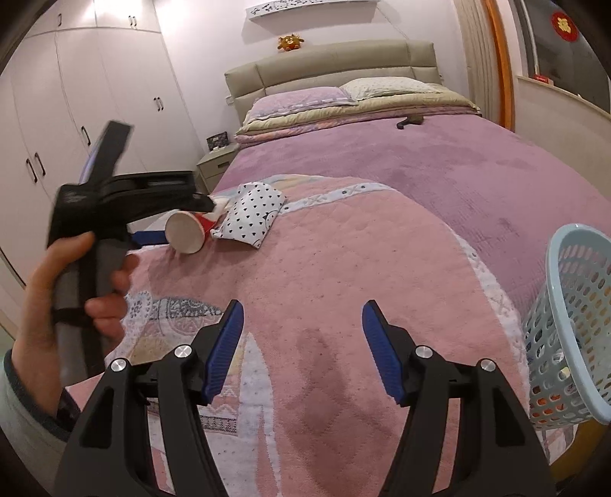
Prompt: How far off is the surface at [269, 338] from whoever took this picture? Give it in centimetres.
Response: 15.7 centimeters.

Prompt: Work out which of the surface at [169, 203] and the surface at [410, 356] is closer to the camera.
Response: The surface at [410, 356].

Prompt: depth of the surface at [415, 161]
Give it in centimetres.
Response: 71.6 centimeters.

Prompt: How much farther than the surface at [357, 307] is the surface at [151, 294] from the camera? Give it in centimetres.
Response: 6.8 centimeters.

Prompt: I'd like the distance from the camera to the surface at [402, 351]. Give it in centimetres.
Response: 7.8 centimeters.

